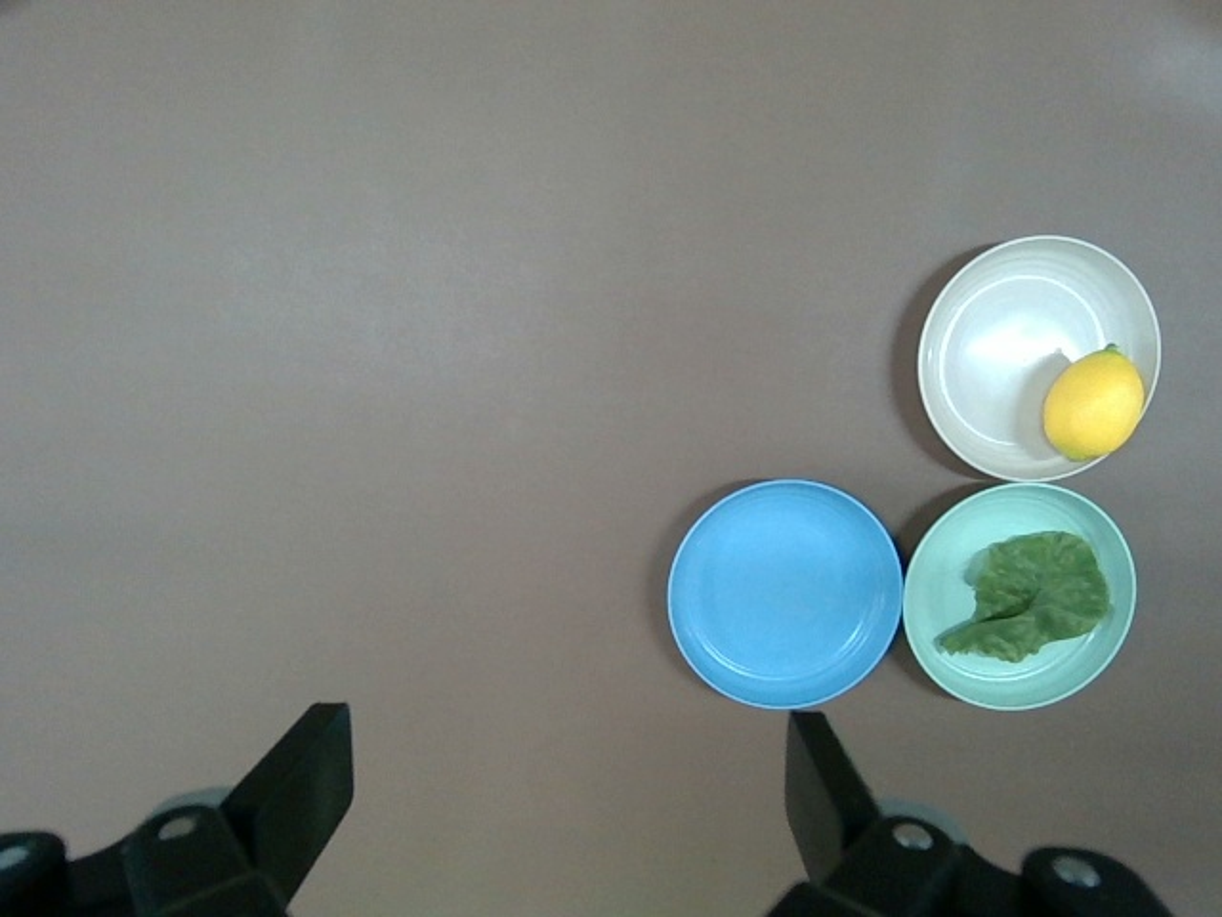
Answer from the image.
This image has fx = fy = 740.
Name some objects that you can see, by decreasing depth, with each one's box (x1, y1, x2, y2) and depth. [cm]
1. green lettuce leaf: [938, 531, 1109, 663]; 63.2 cm
2. blue plate: [668, 480, 903, 709]; 63.1 cm
3. mint green plate: [903, 483, 1136, 711]; 63.1 cm
4. white bowl: [918, 235, 1161, 481]; 61.3 cm
5. yellow lemon: [1043, 344, 1146, 460]; 56.3 cm

